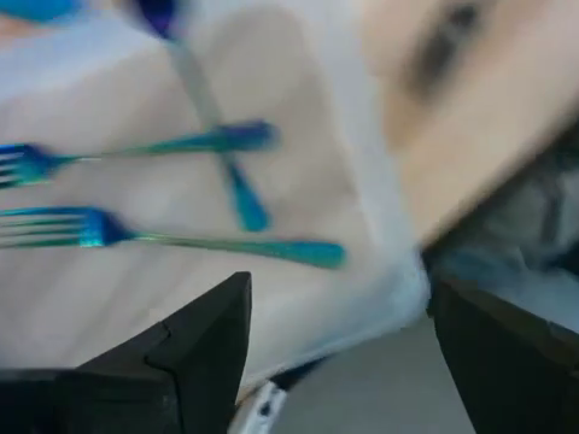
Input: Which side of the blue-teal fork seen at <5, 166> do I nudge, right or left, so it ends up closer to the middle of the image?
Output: left
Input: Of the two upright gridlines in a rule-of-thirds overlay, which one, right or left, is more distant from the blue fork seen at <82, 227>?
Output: right
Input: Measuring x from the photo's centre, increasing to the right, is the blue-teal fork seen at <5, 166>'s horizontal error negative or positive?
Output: negative
